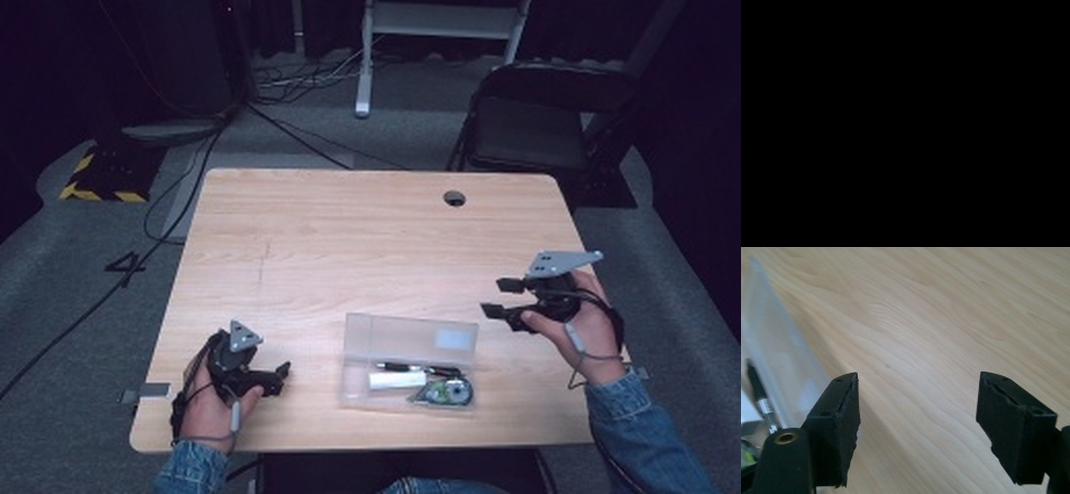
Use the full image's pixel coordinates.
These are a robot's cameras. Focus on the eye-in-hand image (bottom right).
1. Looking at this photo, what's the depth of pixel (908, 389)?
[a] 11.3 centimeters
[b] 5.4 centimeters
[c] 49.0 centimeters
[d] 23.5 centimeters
d
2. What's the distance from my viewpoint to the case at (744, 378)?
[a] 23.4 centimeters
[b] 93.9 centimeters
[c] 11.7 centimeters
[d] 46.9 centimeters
a
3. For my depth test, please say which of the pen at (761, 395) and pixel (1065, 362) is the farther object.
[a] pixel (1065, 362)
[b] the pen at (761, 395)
a
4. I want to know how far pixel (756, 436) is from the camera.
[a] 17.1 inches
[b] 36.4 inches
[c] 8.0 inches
c
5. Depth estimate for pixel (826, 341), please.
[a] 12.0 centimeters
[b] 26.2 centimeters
b
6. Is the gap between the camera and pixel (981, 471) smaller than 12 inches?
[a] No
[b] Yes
b
